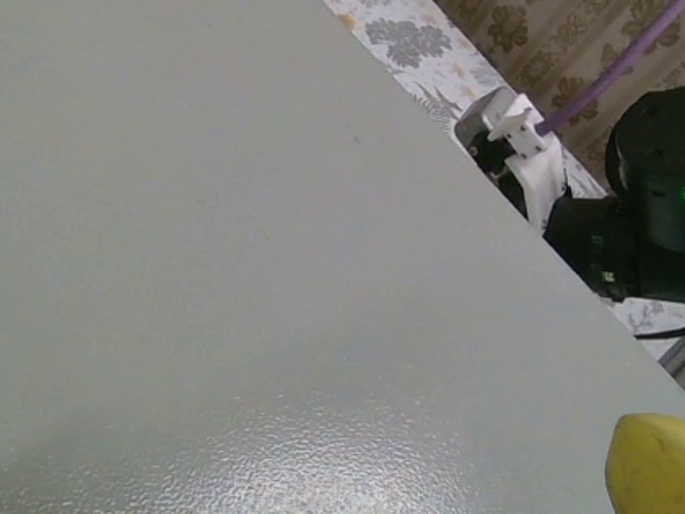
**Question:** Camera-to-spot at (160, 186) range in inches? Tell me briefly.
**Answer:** Roughly 7.4 in from the viewpoint.

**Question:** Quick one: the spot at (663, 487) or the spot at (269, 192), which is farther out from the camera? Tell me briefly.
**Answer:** The spot at (269, 192).

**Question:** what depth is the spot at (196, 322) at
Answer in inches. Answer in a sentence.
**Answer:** It's roughly 6.8 in from the lens.

